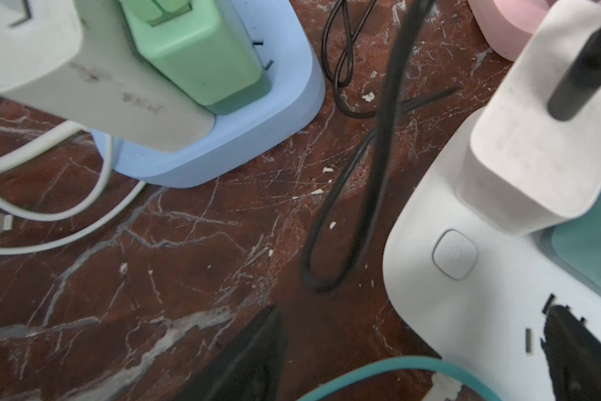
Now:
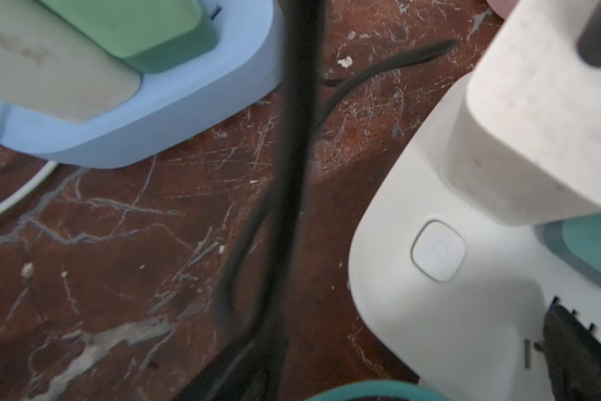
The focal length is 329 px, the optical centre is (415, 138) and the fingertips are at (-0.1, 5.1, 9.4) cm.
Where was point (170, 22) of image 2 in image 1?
[241, 79]
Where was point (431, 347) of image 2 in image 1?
[449, 332]
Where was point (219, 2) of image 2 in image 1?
[271, 57]
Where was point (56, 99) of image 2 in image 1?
[160, 138]
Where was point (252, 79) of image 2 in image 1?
[295, 115]
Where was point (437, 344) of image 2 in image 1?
[455, 329]
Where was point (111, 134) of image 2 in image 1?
[192, 162]
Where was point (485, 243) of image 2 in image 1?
[492, 248]
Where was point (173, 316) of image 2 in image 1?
[233, 307]
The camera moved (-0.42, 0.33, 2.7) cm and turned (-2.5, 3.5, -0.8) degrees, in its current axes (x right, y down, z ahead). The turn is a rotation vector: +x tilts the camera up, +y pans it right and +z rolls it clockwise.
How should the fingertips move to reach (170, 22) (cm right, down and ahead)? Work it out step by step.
Same point in image 1: (241, 79)
Lens distortion: small
Corrected for the turn = (241, 79) rotated by (2.5, -3.5, 0.8) degrees = (214, 59)
Shift in x = 214 − 170 = 44 px
Pixels from centre = 214 − 415 = -201 px
Depth = (focal length × move right − pixels from centre × move ahead) / shift = (329 × (-0.42) − (-201) × 2.7) / 44 = (-138.18 − (-542.7)) / 44 = 404.52 / 44 = 9.2 cm
Right of the camera ≈ -6.9 cm
Down from the camera ≈ -3.0 cm
Offset = (right, down, depth) − fingertips = (-6.9, -3.0, 9.2) − (-0.1, 5.1, 9.4) = (-6.8, -8.1, -0.2) cm
Is that point where the fingertips would close? no
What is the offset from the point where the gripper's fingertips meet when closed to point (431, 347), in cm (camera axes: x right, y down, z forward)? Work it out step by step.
Same point in image 1: (449, 332)
Lens distortion: small
Corrected for the turn = (449, 332) rotated by (2.5, -3.5, 0.8) degrees = (426, 313)
Shift in y = 313 − 347 = -34 px
Pixels from centre = 313 − 138 = 175 px
Depth = (focal length × move down − pixels from centre × move ahead) / shift = (329 × 0.33 − 175 × 2.7) / (-34) = (108.57 − 472.5) / (-34) = -363.93 / (-34) = 10.7 cm
Right of the camera ≈ 0.5 cm
Down from the camera ≈ 6.4 cm
Offset = (right, down, depth) − fingertips = (0.5, 6.4, 10.7) − (-0.1, 5.1, 9.4) = (0.6, 1.3, 1.3) cm
Is that point where the fingertips would close? maybe
